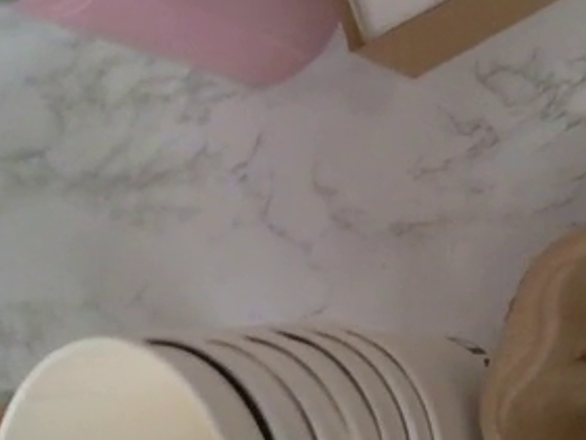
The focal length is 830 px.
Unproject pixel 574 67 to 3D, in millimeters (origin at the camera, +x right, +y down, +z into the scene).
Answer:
(122, -66, 349)

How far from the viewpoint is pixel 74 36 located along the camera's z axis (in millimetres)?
547

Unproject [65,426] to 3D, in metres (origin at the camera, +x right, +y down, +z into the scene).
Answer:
(-0.063, 0.057, 0.232)

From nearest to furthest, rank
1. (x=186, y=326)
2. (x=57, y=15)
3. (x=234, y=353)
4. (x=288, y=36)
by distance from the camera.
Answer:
(x=234, y=353) → (x=57, y=15) → (x=288, y=36) → (x=186, y=326)

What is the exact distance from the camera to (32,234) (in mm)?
561

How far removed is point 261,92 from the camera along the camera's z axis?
1.484 ft

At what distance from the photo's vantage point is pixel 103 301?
51.7 cm

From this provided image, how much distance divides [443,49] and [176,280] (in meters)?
0.208

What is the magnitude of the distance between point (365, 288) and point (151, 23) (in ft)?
0.522

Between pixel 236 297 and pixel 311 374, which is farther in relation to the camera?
pixel 236 297

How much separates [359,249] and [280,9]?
121 millimetres

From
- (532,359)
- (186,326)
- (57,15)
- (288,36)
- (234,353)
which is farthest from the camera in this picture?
(186,326)

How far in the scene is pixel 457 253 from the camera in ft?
1.237

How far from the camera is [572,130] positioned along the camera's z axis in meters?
0.348

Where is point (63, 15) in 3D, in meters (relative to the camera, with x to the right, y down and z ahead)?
(-0.091, -0.081, 0.337)

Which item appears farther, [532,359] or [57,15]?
[57,15]

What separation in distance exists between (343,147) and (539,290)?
172 mm

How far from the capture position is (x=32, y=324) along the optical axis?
556 mm

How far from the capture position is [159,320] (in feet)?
1.598

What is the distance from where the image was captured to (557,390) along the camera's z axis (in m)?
0.283

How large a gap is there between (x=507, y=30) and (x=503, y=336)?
6.27 inches

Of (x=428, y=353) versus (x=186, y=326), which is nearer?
(x=428, y=353)

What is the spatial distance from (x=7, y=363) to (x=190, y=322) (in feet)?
0.559
